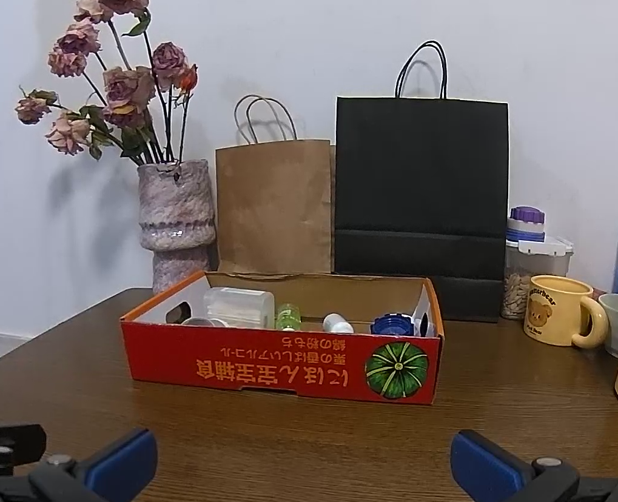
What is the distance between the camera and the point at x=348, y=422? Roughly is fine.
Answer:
The image puts the point at x=348, y=422 at a depth of 0.38 metres.
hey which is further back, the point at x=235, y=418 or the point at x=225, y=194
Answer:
Between the point at x=235, y=418 and the point at x=225, y=194, the more distant from the lens is the point at x=225, y=194.
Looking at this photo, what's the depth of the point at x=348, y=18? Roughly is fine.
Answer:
The camera is separated from the point at x=348, y=18 by 0.72 metres.
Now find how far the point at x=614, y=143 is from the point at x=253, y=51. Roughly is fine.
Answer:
Measured point to point, the point at x=253, y=51 and the point at x=614, y=143 are 0.66 metres apart.
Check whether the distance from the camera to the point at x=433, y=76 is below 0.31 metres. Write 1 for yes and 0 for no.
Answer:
0
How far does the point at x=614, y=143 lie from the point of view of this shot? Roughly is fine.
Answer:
The range from the camera to the point at x=614, y=143 is 0.65 metres.
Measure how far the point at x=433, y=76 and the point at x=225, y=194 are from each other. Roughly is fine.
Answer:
The real-world distance between the point at x=433, y=76 and the point at x=225, y=194 is approximately 0.41 metres.
